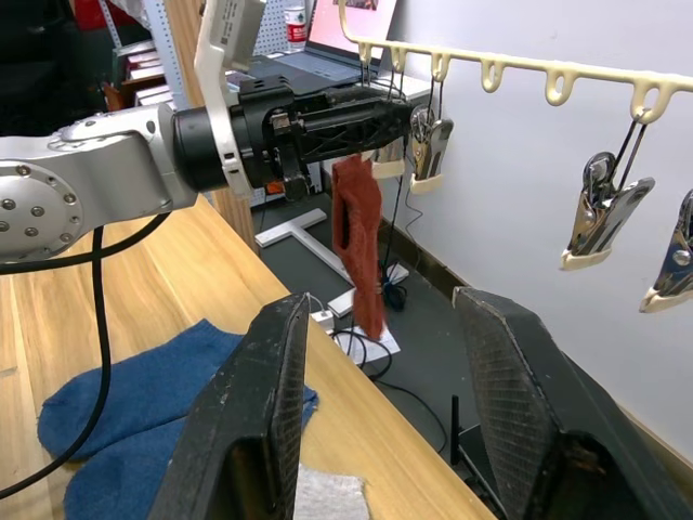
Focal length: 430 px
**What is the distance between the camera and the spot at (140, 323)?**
42.2 cm

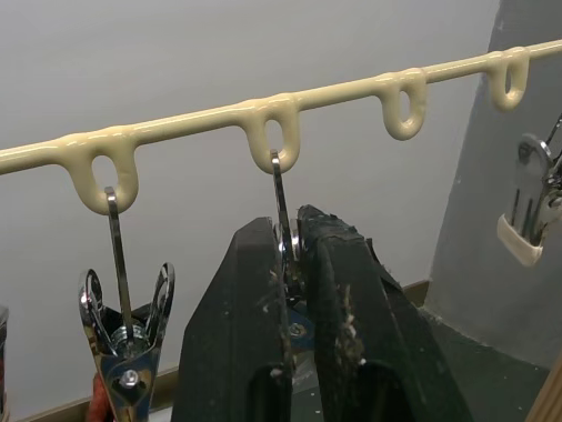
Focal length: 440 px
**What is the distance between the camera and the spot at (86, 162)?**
11.4 cm

